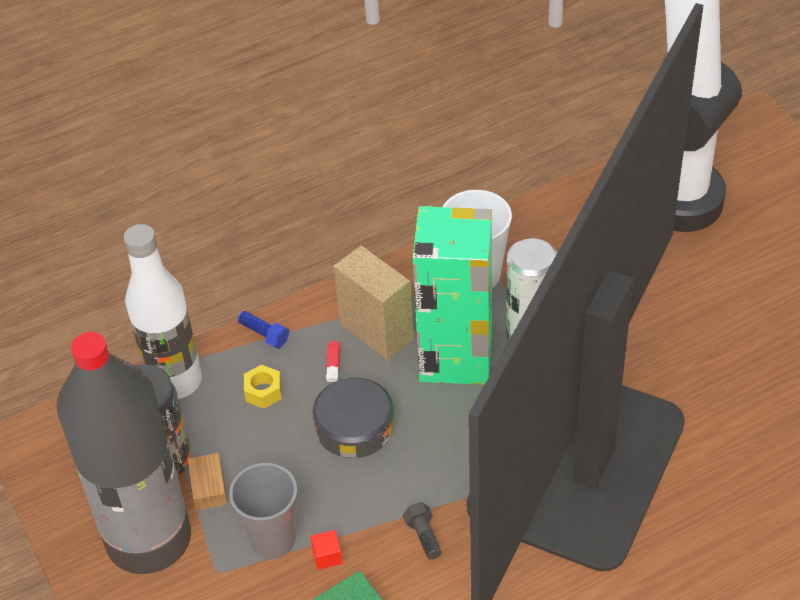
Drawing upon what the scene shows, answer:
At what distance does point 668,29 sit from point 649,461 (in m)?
0.454

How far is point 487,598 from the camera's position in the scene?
1389 mm

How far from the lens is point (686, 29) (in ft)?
4.662

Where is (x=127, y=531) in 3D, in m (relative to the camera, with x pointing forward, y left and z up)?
(1.491, 0.261, -0.221)

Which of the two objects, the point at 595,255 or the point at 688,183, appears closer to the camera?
the point at 595,255

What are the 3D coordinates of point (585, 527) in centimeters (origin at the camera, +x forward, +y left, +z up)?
(155.3, -18.5, -22.7)

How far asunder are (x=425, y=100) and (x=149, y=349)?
1567mm

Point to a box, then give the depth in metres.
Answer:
(453, 294), 1.574 metres

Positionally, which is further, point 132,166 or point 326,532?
point 132,166

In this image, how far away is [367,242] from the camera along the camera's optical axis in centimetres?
285.6

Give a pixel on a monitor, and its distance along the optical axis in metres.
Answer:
[585, 364], 1.437 metres

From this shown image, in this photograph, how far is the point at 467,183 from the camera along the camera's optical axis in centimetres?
294.2

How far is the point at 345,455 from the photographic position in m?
1.624

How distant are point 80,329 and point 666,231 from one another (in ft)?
4.589

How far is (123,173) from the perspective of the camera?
9.835 ft

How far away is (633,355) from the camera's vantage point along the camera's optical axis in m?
1.703

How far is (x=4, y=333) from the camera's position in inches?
108.34

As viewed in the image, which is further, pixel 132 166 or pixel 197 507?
pixel 132 166

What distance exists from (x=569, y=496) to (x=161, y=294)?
0.460 metres
